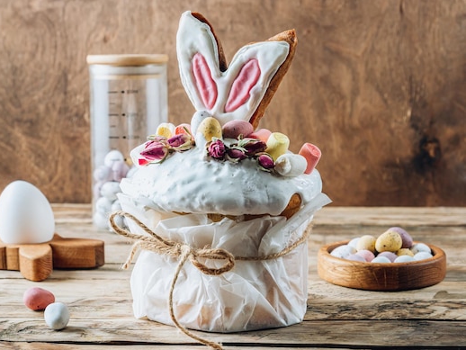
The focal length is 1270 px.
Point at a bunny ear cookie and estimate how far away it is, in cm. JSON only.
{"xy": [234, 77], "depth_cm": 89.7}
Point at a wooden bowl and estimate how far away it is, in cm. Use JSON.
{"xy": [381, 272], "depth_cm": 97.6}
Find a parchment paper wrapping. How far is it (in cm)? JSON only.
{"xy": [232, 287], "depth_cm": 86.9}
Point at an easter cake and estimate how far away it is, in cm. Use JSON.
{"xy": [221, 195], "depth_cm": 84.9}
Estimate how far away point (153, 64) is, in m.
1.227
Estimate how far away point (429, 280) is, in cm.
99.0
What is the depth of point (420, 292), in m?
0.974
